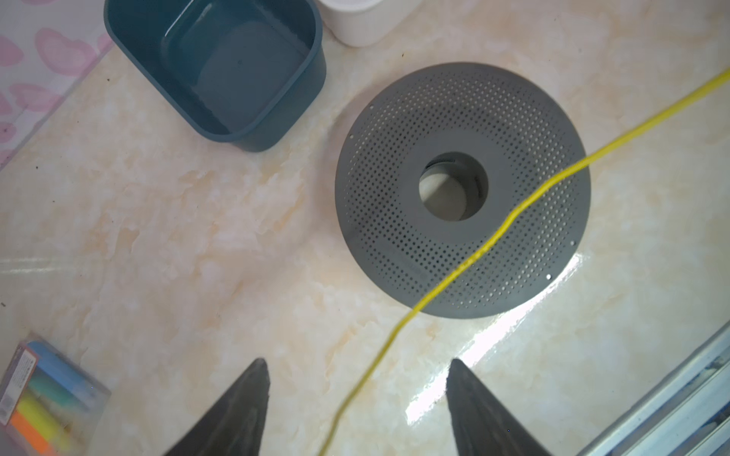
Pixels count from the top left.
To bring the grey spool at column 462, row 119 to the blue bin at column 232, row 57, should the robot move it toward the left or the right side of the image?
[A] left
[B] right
A
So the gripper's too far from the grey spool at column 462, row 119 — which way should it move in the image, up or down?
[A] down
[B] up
B
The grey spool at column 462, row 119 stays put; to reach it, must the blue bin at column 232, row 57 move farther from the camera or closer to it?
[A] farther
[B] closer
B
